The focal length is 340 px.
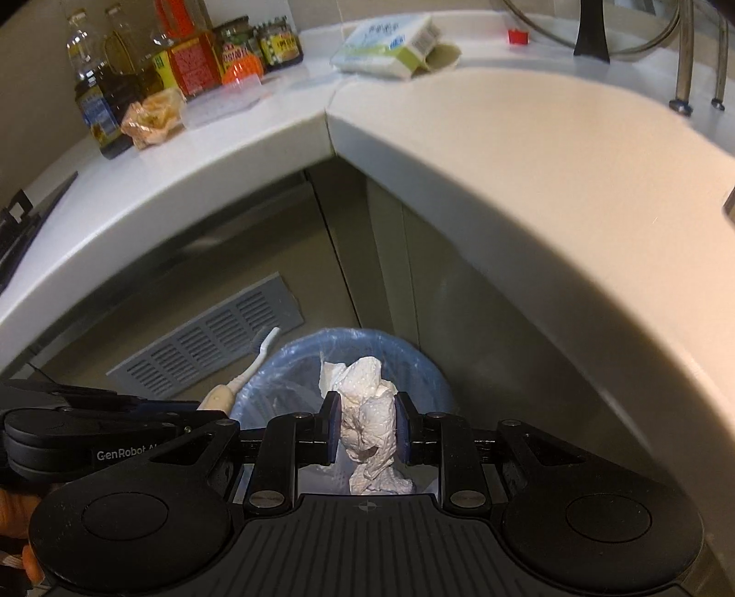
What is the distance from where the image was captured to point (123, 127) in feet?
0.941

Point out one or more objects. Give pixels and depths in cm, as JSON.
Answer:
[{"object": "crumpled white paper towel", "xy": [368, 413], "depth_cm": 13.3}, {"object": "curved cream stone worktop", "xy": [505, 152], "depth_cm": 14.2}, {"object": "blue bin", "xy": [426, 381], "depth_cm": 35.0}]

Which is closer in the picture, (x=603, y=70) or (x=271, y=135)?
(x=271, y=135)

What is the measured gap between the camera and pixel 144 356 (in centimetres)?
30.8

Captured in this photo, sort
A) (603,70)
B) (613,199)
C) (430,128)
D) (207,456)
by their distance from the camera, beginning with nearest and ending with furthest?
(207,456) → (613,199) → (430,128) → (603,70)

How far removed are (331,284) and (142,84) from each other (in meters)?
0.472

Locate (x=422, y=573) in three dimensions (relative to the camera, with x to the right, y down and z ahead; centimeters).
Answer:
(0.8, 3.8, 4.0)

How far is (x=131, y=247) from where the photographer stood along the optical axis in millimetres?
214

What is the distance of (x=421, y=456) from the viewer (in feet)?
0.301

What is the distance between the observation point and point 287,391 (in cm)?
39.8

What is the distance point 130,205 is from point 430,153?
0.708 ft

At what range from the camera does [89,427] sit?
10.1cm

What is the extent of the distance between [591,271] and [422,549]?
0.092m

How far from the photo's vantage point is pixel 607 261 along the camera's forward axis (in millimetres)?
91

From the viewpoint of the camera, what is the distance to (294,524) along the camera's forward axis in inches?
1.98

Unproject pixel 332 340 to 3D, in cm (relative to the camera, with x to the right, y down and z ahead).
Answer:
(-3.8, 2.6, 39.5)

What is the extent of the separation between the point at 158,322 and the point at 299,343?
164 mm

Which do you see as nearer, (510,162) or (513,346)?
(510,162)
